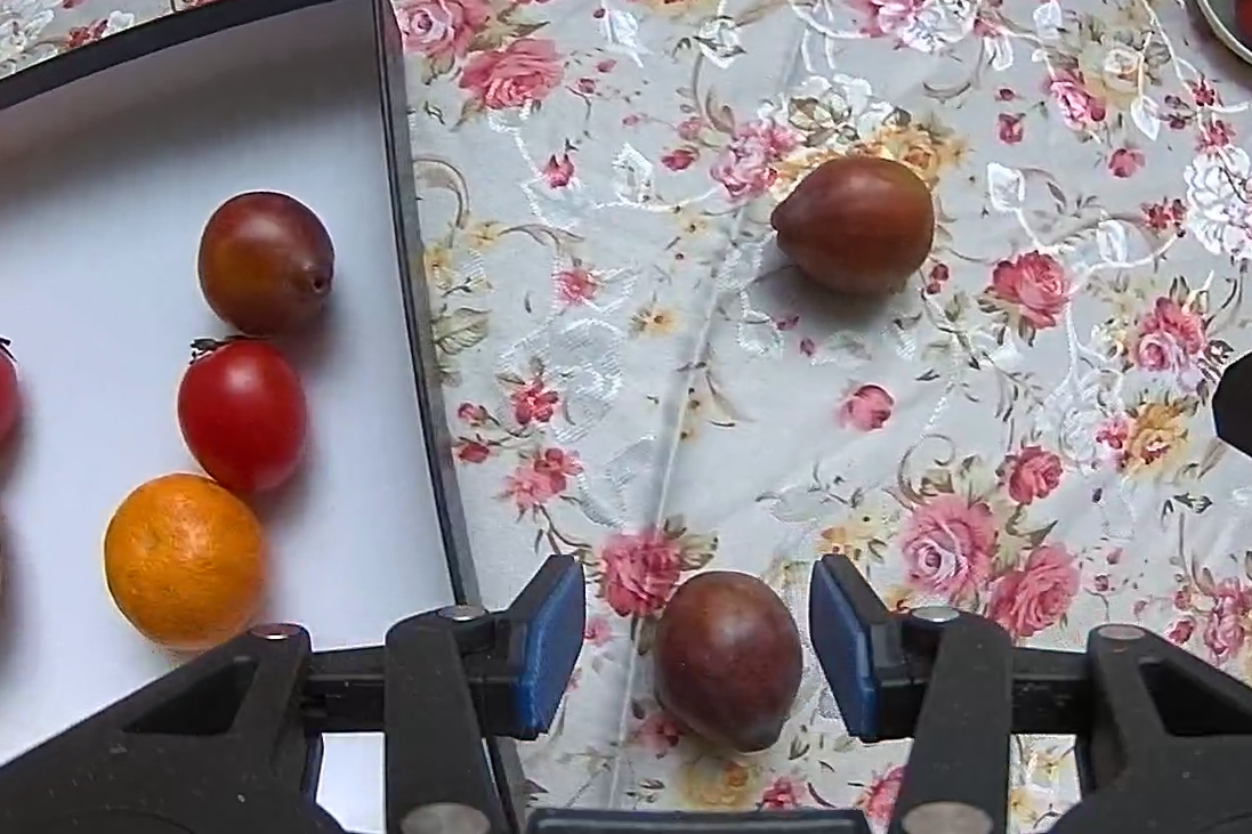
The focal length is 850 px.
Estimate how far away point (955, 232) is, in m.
0.230
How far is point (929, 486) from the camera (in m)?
0.215
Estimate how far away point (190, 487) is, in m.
0.170
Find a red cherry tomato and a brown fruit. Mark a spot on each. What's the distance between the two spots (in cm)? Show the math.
Red cherry tomato: at (244, 418), depth ≈ 17.5 cm
Brown fruit: at (726, 644), depth ≈ 17.7 cm
Difference across the image ≈ 12.0 cm
Depth difference = 17.7 - 17.5 = 0.2 cm
Total distance = sqrt(difference across the image^2 + depth difference^2) = sqrt(12.0^2 + 0.2^2) = 12.0 cm
